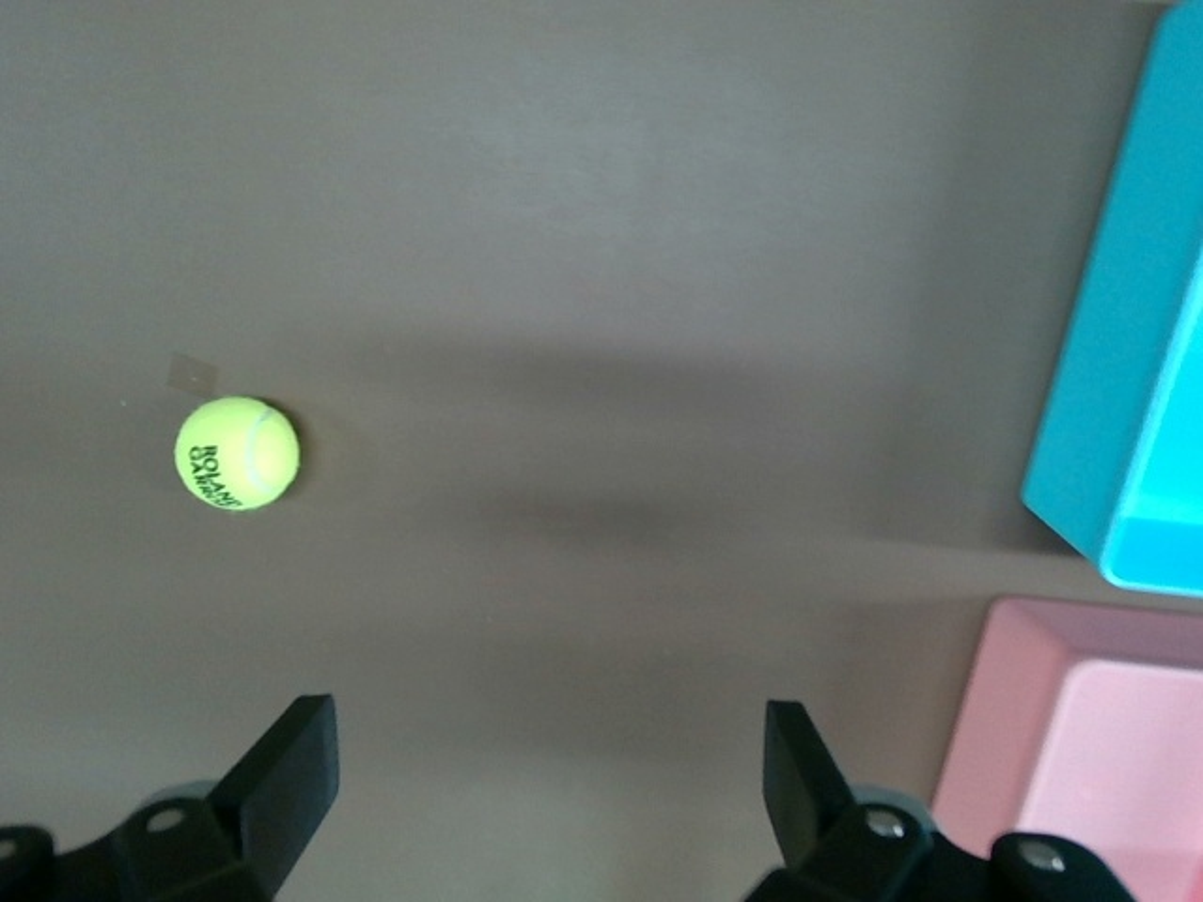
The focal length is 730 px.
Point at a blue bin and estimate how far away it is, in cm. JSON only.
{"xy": [1128, 376], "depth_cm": 39.7}
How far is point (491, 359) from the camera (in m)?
0.461
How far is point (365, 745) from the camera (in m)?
0.537
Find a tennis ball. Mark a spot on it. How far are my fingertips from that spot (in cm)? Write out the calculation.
Where the fingertips would meet: at (558, 718), depth ≈ 16.4 cm
Tennis ball: at (237, 451), depth ≈ 41.4 cm
Forward = object depth - fingertip depth = 41.4 - 16.4 = 25.0 cm
Right of the fingertips ≈ -20.0 cm
Down from the fingertips ≈ -6.1 cm
Straight-line distance = √(forward² + right² + down²) = √(25.0² + (-20.0)² + (-6.1)²) = 32.6 cm
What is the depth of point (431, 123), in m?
0.423
